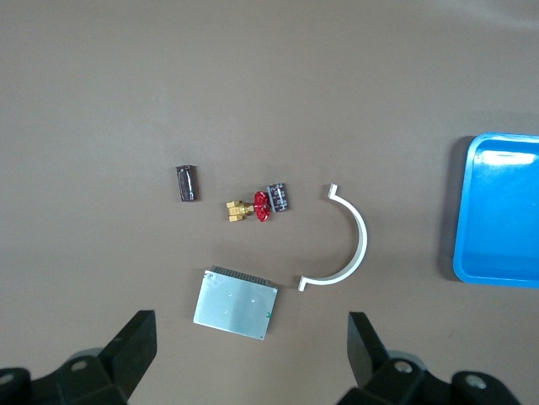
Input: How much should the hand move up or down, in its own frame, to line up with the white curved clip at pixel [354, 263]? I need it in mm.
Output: down 75
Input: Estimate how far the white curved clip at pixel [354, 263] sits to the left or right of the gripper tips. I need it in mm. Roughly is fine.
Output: right 156
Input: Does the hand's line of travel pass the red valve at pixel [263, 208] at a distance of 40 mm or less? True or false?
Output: true
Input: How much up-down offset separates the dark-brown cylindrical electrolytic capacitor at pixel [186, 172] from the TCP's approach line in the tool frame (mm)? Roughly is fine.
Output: up 85
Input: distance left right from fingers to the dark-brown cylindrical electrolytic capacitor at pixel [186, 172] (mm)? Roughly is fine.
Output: left 138
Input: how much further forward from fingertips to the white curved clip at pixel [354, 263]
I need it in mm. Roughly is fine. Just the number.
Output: 407
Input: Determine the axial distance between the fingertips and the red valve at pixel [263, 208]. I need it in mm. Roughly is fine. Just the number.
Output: 391
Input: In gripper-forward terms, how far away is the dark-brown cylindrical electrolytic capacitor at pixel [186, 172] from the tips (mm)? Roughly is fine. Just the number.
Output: 408
